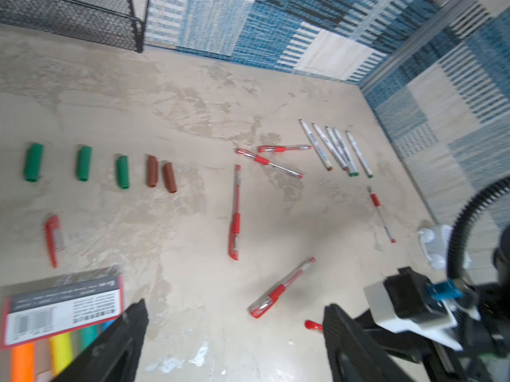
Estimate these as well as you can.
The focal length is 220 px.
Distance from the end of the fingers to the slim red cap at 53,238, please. About 241 millimetres.
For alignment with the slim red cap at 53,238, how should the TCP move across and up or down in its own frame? 195 millimetres left, 62 millimetres down.
